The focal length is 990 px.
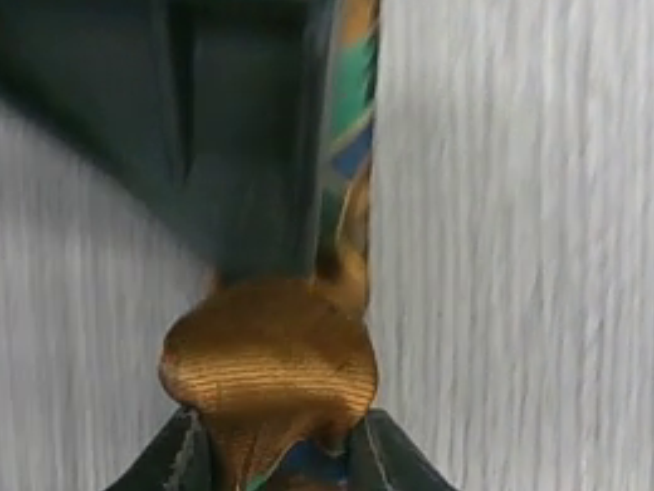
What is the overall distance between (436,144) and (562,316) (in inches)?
1.71

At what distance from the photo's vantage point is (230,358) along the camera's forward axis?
132mm

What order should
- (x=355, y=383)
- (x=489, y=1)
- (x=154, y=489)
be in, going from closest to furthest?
(x=154, y=489)
(x=355, y=383)
(x=489, y=1)

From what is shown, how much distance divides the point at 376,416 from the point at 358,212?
0.210 ft

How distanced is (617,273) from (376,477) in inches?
4.14

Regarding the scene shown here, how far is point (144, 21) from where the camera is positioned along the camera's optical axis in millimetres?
149

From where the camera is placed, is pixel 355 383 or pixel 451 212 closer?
pixel 355 383

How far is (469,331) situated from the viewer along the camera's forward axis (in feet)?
0.672

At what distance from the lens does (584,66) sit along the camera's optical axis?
0.651 feet

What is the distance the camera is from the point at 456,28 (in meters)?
0.199

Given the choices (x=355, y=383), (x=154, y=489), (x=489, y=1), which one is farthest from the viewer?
(x=489, y=1)

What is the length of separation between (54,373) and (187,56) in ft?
0.297

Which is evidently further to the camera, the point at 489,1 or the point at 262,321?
the point at 489,1

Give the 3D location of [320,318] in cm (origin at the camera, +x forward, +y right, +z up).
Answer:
(13.4, -0.1, -1.0)

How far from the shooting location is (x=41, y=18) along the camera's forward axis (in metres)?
0.151

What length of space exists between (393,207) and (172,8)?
75mm

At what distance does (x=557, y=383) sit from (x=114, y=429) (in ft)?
0.312

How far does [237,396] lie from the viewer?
132 mm

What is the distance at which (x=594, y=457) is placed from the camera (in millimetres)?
205

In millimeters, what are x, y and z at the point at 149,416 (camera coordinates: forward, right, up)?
(212, -38, -37)

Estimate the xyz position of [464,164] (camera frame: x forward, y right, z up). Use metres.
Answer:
(0.202, 0.028, 0.016)

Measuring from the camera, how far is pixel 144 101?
0.160 meters

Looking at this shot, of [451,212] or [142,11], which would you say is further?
[451,212]
